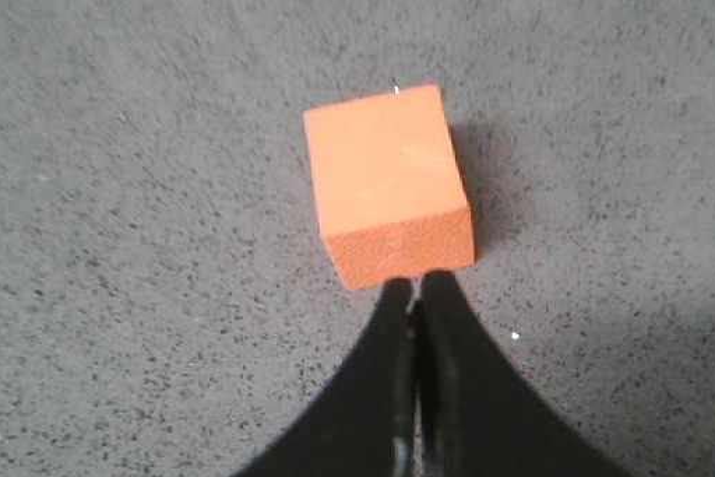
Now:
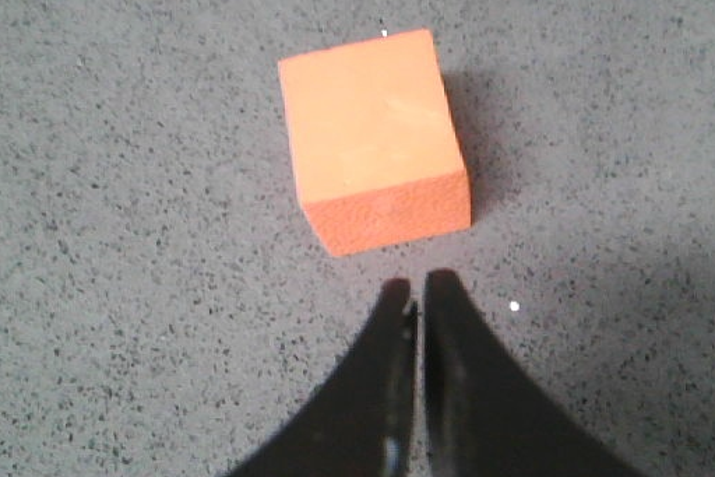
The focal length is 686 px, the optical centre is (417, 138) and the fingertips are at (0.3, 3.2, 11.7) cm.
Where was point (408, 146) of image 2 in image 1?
[418, 185]
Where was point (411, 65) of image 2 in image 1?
[420, 115]
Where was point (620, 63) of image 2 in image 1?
[609, 117]
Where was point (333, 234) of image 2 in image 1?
[349, 267]
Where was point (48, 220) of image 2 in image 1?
[90, 257]
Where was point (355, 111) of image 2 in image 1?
[371, 155]
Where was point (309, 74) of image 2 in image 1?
[331, 123]
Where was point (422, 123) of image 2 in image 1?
[430, 166]
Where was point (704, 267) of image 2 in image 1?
[688, 301]
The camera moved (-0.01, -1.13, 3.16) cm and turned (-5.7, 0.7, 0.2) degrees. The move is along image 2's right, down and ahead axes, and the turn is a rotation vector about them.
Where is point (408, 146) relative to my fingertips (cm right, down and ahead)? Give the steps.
Match in image 1: (418, 185)
Lens distortion: small
Without the rotation = (418, 185) rotated by (5.7, -0.7, -0.2) degrees = (410, 117)
Disparity in y = 117 - 146 = -29 px
Pixels from centre = 117 - 138 = -21 px
Depth = (focal length * move down - pixels from centre * move ahead) / disparity = (686 * (-1.13) - (-21) * 3.16) / (-29) = (-775.18 - (-66.36)) / (-29) = -708.82 / (-29) = 24.4 cm
Right of the camera = (x - centre x) * depth / focal length = (408 - 417) * 24.4 / 686 = -0.3 cm
Down from the camera = (y - centre y) * depth / focal length = (146 - 138) * 24.4 / 686 = 0.3 cm
Offset = (right, down, depth) - fingertips = (-0.3, 0.3, 24.4) - (0.3, 3.2, 11.7) = (-0.6, -2.9, 12.7) cm
Between the fingers? no
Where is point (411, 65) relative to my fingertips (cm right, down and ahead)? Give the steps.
Match in image 1: (420, 115)
Lens distortion: small
Without the rotation = (420, 115) rotated by (5.7, -0.7, -0.2) degrees = (411, 46)
Disparity in y = 46 - 65 = -19 px
Pixels from centre = 46 - 138 = -92 px
Depth = (focal length * move down - pixels from centre * move ahead) / disparity = (686 * (-1.13) - (-92) * 3.16) / (-19) = (-775.18 - (-290.72)) / (-19) = -484.46 / (-19) = 25.5 cm
Right of the camera = (x - centre x) * depth / focal length = (411 - 417) * 25.5 / 686 = -0.2 cm
Down from the camera = (y - centre y) * depth / focal length = (65 - 138) * 25.5 / 686 = -2.7 cm
Offset = (right, down, depth) - fingertips = (-0.2, -2.7, 25.5) - (0.3, 3.2, 11.7) = (-0.5, -5.9, 13.8) cm
Between the fingers? no
